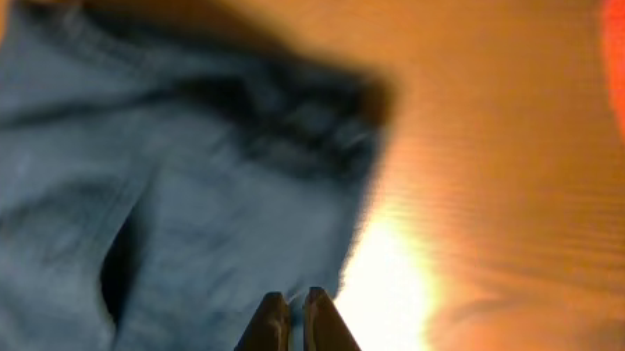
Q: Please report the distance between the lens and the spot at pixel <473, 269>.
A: 273 mm
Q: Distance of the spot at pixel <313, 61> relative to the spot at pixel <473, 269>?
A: 154 mm
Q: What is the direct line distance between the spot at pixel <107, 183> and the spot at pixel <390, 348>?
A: 202 mm
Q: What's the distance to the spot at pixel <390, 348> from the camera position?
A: 297 mm
